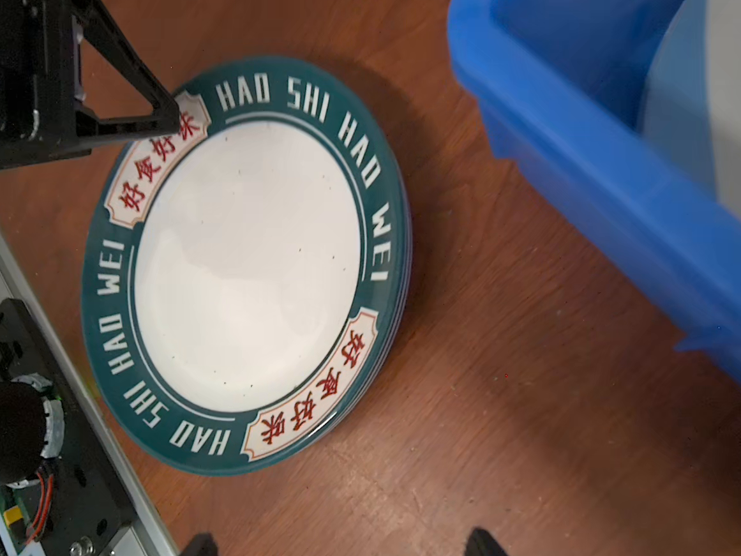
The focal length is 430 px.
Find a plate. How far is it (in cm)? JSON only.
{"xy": [244, 292], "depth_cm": 23.3}
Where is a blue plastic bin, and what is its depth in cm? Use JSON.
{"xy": [563, 7], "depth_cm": 13.2}
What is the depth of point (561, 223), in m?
0.185
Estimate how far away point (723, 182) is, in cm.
15.0
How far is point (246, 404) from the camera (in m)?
0.218
